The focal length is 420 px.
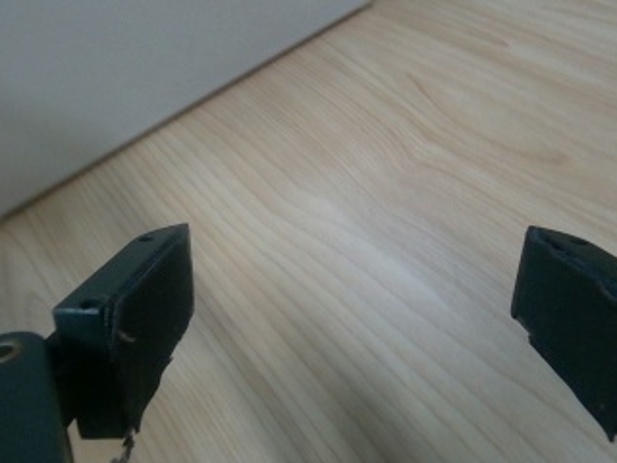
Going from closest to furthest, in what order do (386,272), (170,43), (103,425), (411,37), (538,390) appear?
1. (103,425)
2. (538,390)
3. (386,272)
4. (170,43)
5. (411,37)

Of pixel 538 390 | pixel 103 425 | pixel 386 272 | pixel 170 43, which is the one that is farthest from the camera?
pixel 170 43

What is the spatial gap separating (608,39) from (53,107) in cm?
30.0

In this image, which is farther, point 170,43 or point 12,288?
point 170,43

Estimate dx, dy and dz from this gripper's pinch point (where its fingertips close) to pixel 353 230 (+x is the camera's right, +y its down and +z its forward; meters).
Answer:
(0.010, -0.007, 0.073)

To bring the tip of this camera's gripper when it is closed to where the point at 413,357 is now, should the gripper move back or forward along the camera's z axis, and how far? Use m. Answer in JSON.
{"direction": "forward", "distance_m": 0.038}

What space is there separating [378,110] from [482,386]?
14.8 cm

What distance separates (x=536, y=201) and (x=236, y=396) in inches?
5.83

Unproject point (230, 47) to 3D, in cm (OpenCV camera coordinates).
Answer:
(-4.5, -10.6, 24.2)

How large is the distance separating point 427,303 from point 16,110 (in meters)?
0.201

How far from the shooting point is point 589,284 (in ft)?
0.242

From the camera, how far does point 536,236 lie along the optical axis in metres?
0.088

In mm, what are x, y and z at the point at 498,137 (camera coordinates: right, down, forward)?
(93, -46, 205)

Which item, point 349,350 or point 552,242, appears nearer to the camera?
point 552,242

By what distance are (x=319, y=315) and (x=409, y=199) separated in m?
0.069

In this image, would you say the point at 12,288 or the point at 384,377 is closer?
the point at 384,377

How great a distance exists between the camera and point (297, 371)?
0.153 m

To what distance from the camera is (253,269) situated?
18.1cm

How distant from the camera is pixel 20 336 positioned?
0.214ft

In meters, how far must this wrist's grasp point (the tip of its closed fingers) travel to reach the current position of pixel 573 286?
0.053

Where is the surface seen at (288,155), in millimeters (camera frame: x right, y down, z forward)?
(-10, -39, 217)

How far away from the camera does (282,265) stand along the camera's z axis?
0.180m

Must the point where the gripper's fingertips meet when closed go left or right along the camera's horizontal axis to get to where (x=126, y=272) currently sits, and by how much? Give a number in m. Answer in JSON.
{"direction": "left", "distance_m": 0.042}

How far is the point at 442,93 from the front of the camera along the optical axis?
0.228 metres

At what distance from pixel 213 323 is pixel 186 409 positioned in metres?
0.033

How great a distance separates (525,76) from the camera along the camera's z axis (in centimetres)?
22.8

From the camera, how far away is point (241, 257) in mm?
185
